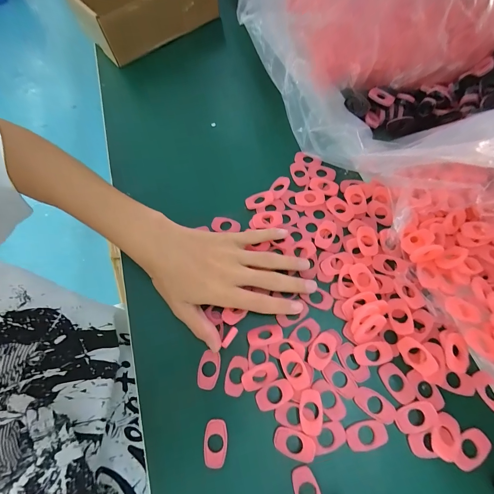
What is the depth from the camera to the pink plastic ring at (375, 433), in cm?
21.7
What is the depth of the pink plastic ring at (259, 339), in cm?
25.0
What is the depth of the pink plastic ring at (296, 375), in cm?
23.6
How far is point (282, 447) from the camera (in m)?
0.214
